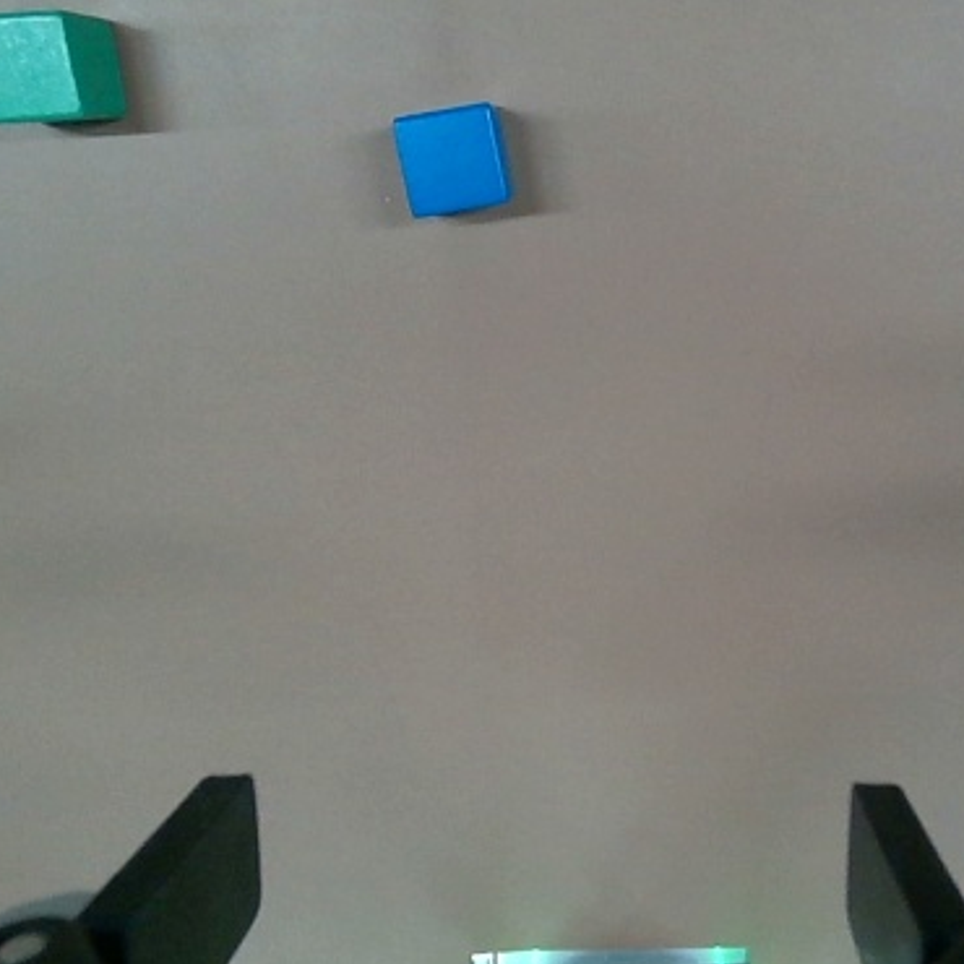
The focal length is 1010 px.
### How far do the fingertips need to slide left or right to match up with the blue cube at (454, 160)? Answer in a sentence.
I'd say 0.075 meters to the left.

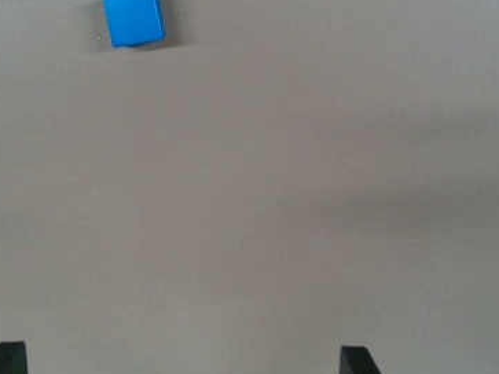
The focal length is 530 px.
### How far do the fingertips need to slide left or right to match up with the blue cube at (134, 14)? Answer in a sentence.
I'd say 0.072 meters to the left.

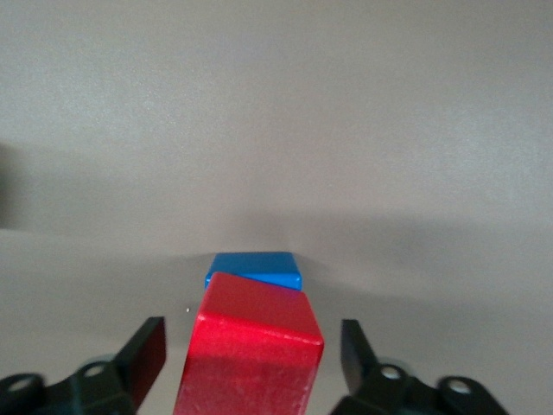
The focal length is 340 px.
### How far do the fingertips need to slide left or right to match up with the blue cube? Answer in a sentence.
I'd say 0.009 meters to the right.

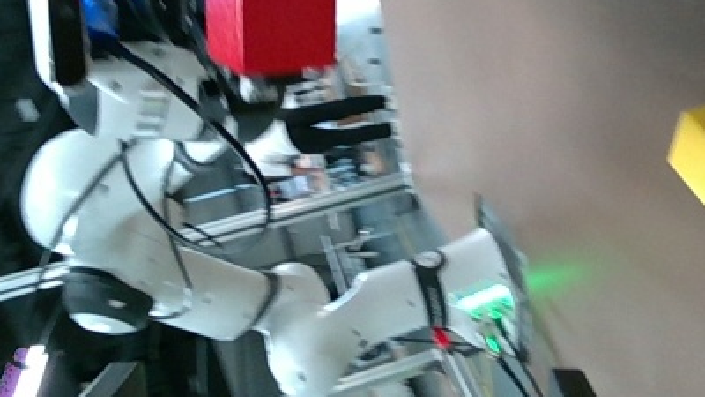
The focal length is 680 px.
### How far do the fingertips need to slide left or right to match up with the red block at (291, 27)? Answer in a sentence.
I'd say 0.039 meters to the left.

